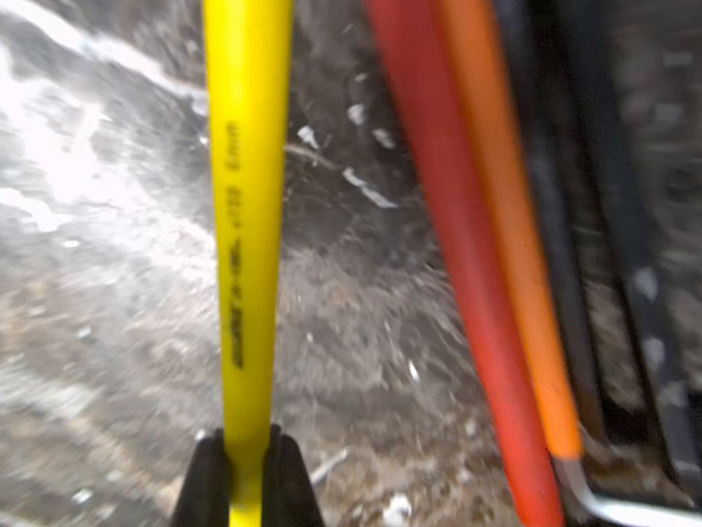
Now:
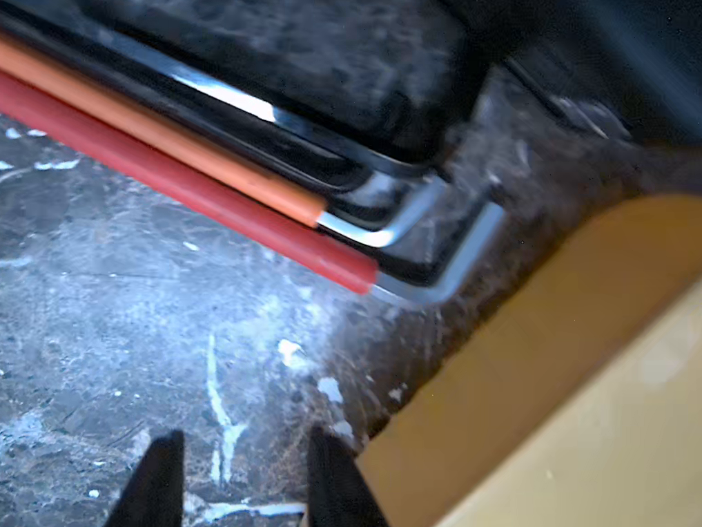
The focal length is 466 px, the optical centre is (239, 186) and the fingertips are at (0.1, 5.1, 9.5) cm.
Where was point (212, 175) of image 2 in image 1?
[526, 350]
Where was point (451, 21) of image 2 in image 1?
out of view
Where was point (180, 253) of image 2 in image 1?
[396, 368]
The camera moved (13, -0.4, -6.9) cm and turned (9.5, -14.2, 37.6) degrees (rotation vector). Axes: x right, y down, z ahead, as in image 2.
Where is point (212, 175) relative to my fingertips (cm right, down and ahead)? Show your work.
In image 1: (526, 350)
Lens distortion: small
Corrected for the turn = (526, 350) rotated by (-9.5, 14.2, -37.6) degrees = (817, 166)
Shift in x = 817 - 212 = 605 px
Pixels from centre = 817 - 239 = 578 px
Depth = (focal length * move right - pixels from centre * move ahead) / shift = (466 * 13 - 578 * (-6.9)) / 605 = (6058 - (-3988.2)) / 605 = 10046.2 / 605 = 16.6 cm
Right of the camera = (x - centre x) * depth / focal length = (212 - 239) * 16.6 / 466 = -1.0 cm
Down from the camera = (y - centre y) * depth / focal length = (175 - 186) * 16.6 / 466 = -0.4 cm
From the fingertips = (right, down, depth) - fingertips = (-1.0, -0.4, 16.6) - (0.1, 5.1, 9.5) = (-1.1, -5.5, 7.1) cm
If I closed now, would that point be between the fingertips? no
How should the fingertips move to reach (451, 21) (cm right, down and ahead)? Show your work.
In image 1: out of view, so can't triangulate
Estimated depth ~ 16.0 cm
Right of the camera ~ 7.3 cm
Down from the camera ~ -5.3 cm
From the fingertips = (right, down, depth) - fingertips = (7.3, -5.3, 16.0) - (0.1, 5.1, 9.5) = (7.2, -10.4, 6.5) cm
If I closed now, would that point be between the fingertips? no
